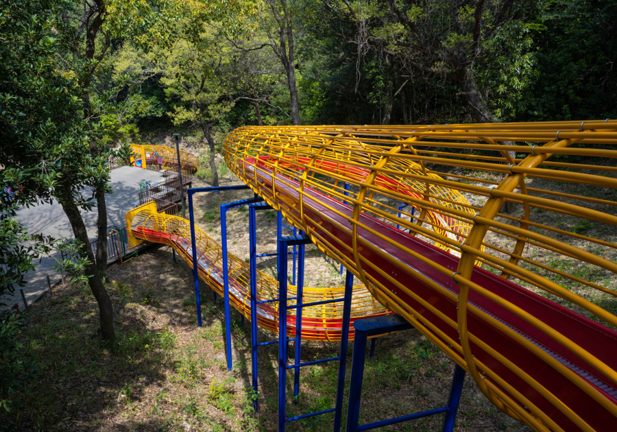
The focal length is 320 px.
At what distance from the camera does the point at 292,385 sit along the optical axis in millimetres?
7508

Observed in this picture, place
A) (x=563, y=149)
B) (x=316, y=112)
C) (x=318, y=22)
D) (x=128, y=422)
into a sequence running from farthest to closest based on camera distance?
(x=316, y=112) > (x=318, y=22) > (x=128, y=422) > (x=563, y=149)

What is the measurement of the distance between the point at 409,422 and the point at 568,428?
5.26 meters

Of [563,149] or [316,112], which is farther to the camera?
[316,112]

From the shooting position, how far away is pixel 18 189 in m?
4.02

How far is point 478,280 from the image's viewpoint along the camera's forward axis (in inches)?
111

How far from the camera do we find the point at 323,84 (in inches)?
834

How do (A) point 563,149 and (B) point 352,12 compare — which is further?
(B) point 352,12

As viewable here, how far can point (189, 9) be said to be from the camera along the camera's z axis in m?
8.73

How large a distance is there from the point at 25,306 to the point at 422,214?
33.3 feet

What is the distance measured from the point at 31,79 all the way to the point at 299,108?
78.1 ft

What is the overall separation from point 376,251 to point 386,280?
345 millimetres

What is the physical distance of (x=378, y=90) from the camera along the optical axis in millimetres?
17000

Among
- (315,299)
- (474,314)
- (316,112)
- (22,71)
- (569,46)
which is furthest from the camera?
(316,112)

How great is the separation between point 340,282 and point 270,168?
5.15 meters

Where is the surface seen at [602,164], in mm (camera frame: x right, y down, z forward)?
(10316, -1818, 11367)

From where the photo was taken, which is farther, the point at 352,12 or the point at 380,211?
the point at 352,12

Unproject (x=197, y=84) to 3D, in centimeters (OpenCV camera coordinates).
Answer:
(-620, -740, 1814)

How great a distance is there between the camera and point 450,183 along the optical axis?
2.18m

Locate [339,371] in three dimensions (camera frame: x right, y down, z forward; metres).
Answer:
(0.35, 1.77, 3.68)

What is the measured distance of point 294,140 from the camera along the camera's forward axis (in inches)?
219

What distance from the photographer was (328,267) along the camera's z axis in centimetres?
1200

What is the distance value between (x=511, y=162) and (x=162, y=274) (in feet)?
38.1
